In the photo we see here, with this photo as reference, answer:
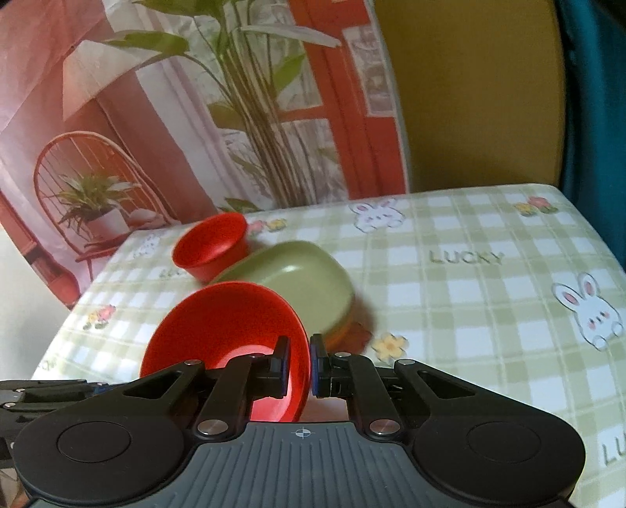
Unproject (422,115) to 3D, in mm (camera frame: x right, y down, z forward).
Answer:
(195, -248, 382)

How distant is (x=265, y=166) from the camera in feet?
1.661

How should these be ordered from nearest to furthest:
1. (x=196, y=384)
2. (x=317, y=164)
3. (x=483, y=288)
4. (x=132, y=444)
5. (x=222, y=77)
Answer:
(x=132, y=444) → (x=196, y=384) → (x=483, y=288) → (x=222, y=77) → (x=317, y=164)

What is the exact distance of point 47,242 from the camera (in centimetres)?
69.1

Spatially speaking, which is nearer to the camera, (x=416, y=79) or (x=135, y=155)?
(x=416, y=79)

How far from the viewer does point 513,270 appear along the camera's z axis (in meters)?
0.262

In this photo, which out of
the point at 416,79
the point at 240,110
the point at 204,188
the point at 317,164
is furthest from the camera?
the point at 204,188

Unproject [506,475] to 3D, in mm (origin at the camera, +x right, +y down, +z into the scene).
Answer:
(38, 37, 34)

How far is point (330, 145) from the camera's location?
0.446 m

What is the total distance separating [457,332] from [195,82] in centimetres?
50.8

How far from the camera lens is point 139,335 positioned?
14.49 inches

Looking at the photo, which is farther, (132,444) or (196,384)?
(196,384)

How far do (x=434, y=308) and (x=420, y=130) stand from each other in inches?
11.83

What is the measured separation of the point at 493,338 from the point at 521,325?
36 millimetres

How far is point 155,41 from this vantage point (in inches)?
12.73

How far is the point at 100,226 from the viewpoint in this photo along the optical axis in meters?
0.669

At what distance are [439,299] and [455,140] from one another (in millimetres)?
305

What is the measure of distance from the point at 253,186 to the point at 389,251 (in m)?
0.313

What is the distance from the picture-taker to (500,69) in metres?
0.281

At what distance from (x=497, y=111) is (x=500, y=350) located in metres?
0.379

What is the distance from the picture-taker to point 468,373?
20.8 cm

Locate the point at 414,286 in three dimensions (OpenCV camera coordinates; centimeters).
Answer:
(12.5, 1.3, 29.6)

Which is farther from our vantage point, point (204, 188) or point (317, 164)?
point (204, 188)
